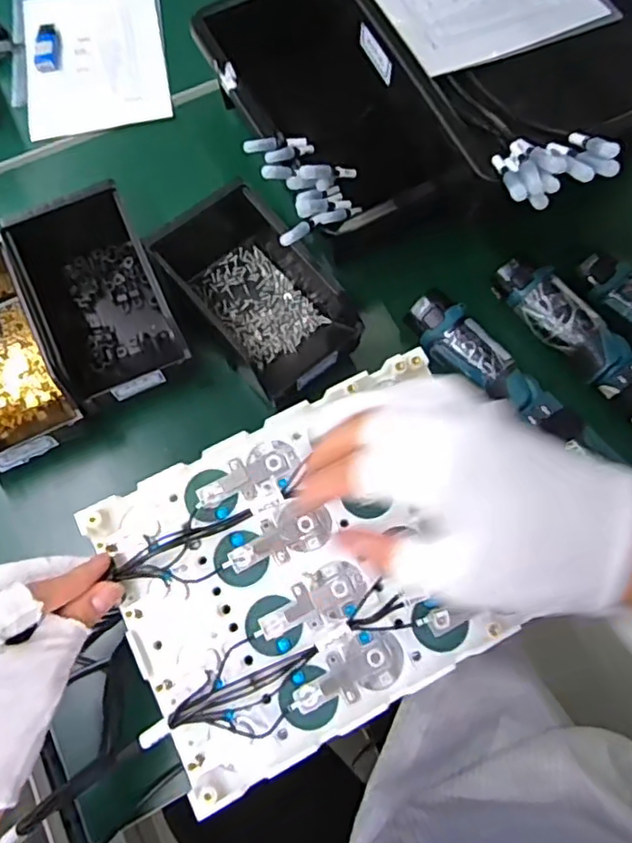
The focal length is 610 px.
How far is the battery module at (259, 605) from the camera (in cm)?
35.3
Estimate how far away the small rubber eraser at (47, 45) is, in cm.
67.3
